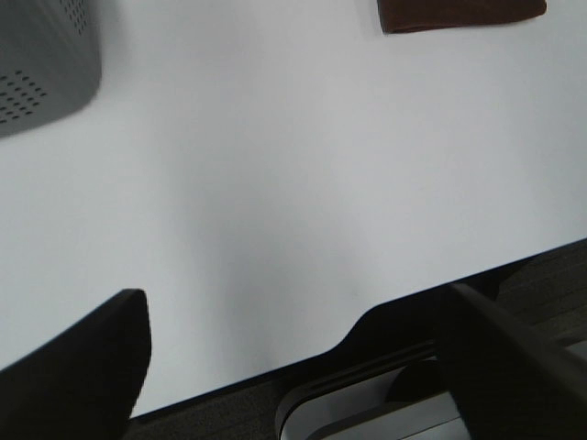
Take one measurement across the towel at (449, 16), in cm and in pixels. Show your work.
Real size ≈ 17.1 cm
Opposite edges: (380, 16), (537, 16)
Apparent size = 537 − 380 = 157 px
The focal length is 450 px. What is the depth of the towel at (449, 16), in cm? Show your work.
Distance from the camera = focal length × real size / apparent size = 450 × 17.1 / 157 = 49.0 cm
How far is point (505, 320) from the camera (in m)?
0.097
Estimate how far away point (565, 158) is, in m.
0.465
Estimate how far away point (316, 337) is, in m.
0.406
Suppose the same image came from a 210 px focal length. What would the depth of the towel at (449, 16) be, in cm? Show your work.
Distance from the camera = focal length × real size / apparent size = 210 × 17.1 / 157 = 22.9 cm
